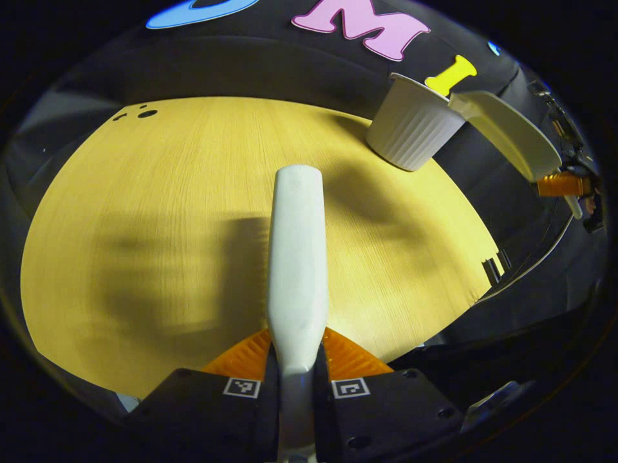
<question>Estimate the distance between the camera and the spot at pixel (437,269).</question>
<answer>29 cm or so.</answer>
<question>Give me the direct distance from the spot at pixel (194,139) to the spot at pixel (306,372).</question>
<answer>Estimated: 38 cm.</answer>
<question>What is the depth value of the spot at pixel (344,287)?</question>
<answer>Its depth is about 22 cm.</answer>
<question>Does the spot at pixel (302,229) appear closer to the camera than the spot at pixel (207,157) in this picture? Yes or no?</question>
<answer>Yes</answer>
<question>Depth of the spot at pixel (194,139) from the viewer?</question>
<answer>Somewhere near 28 cm.</answer>
